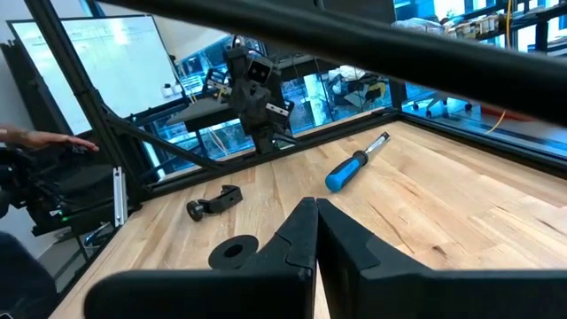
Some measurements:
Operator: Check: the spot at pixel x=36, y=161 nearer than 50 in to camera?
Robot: yes
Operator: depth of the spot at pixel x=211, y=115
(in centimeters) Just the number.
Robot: 103.2
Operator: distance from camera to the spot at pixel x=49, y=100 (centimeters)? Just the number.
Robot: 220.2
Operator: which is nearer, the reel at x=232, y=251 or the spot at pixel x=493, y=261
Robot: spot at pixel x=493, y=261
